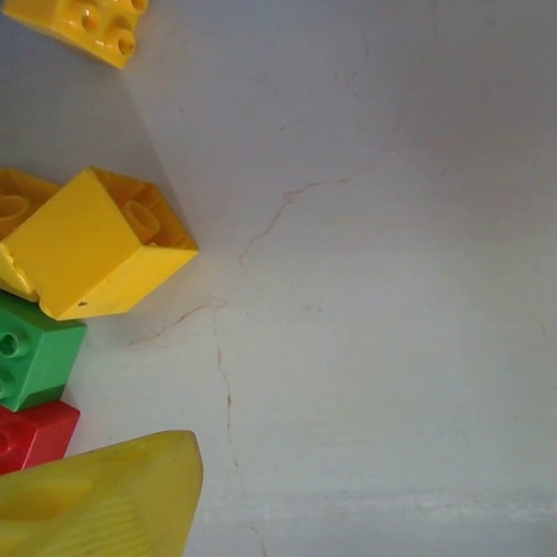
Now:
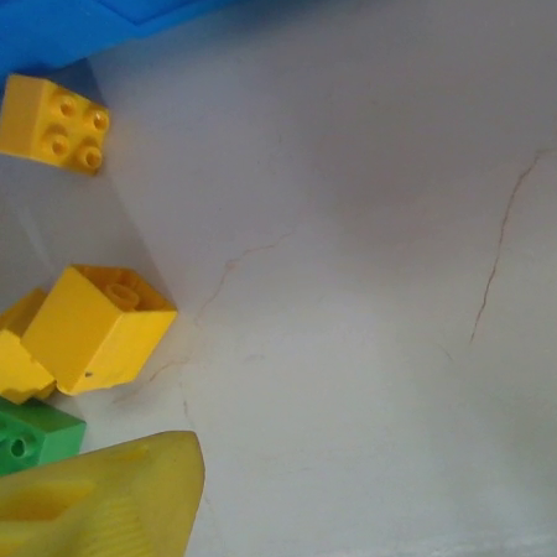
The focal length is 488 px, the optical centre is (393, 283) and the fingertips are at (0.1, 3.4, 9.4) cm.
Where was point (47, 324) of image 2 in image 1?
[45, 231]
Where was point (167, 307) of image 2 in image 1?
[187, 244]
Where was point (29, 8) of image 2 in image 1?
out of view
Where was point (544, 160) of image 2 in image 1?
out of view
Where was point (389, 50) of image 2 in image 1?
out of view
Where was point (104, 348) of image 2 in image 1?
[109, 280]
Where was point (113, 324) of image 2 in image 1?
[129, 257]
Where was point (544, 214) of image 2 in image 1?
out of view
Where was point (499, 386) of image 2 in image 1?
out of view
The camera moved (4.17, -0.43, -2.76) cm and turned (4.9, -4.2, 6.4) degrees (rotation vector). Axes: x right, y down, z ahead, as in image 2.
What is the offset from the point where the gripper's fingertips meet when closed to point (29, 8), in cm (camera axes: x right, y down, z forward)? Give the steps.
Match in image 1: out of view, so can't triangulate
Depth by eye ≈ 16.5 cm
Right of the camera ≈ -12.5 cm
Down from the camera ≈ -9.4 cm
From the fingertips = (right, down, depth) - fingertips = (-12.5, -9.4, 16.5) - (0.1, 3.4, 9.4) = (-12.6, -12.8, 7.1) cm
Between the fingers? no
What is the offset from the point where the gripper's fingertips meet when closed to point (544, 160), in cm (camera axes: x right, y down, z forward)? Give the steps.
Match in image 1: out of view, so can't triangulate
Depth by eye ≈ 17.4 cm
Right of the camera = (x - centre x) × depth / focal length = (544 - 393) × 17.4 / 488 = 5.4 cm
Down from the camera = (y - centre y) × depth / focal length = (160 - 283) × 17.4 / 488 = -4.4 cm
From the fingertips = (right, down, depth) - fingertips = (5.4, -4.4, 17.4) - (0.1, 3.4, 9.4) = (5.3, -7.8, 8.0) cm
Between the fingers? no
